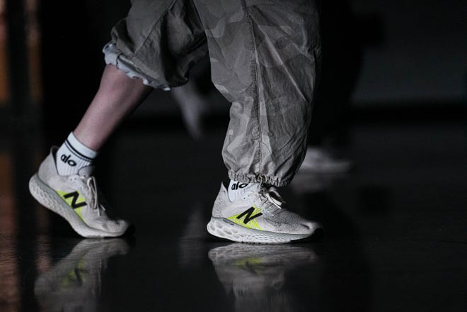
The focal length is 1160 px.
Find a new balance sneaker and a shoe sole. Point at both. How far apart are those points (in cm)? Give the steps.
New balance sneaker: at (257, 218), depth ≈ 289.8 cm
Shoe sole: at (250, 234), depth ≈ 288.2 cm
Gap in the image plane ≈ 4.4 cm
Depth gap = 289.8 - 288.2 = 1.6 cm
Straight-line distance = √(gap in the image plane² + depth gap²) = √(4.4² + 1.6²) = 4.7 cm
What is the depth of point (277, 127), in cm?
281.8
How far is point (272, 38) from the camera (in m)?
2.788
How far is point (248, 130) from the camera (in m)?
2.829
